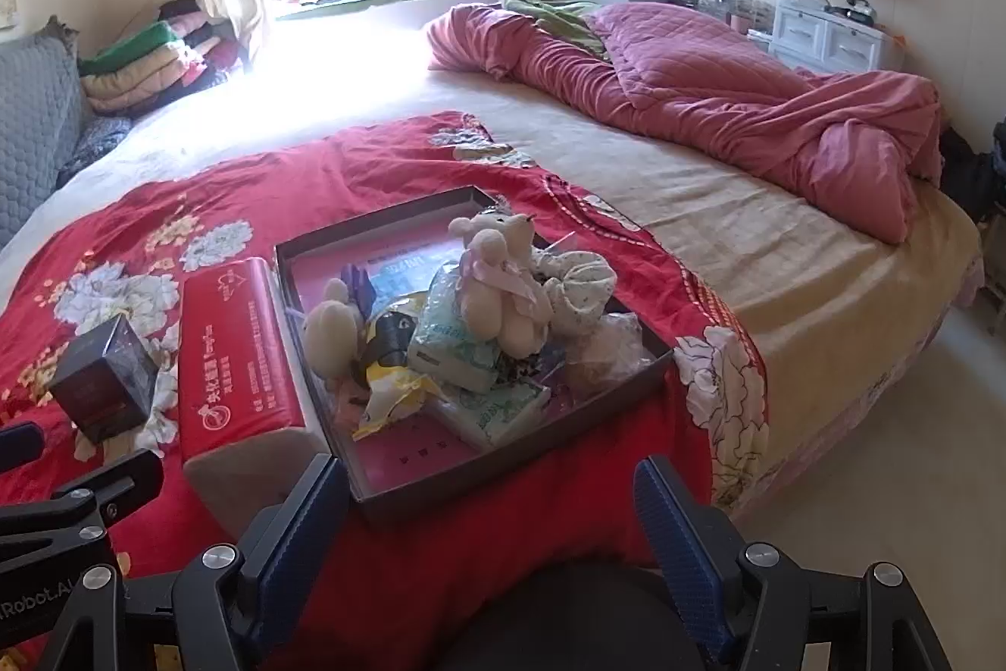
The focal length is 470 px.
Operator: From the gripper camera's point of view, where exactly is the teddy bear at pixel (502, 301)? Please answer with x, y, z in millimeters using the axes x right, y down, z forward.
Robot: [4, -18, 242]
Operator: Please provide the camera-relative position of the red tissue pack as an (x, y, z) triple in millimeters, using the convention x right, y down, z forward.
Robot: [-119, 41, 202]
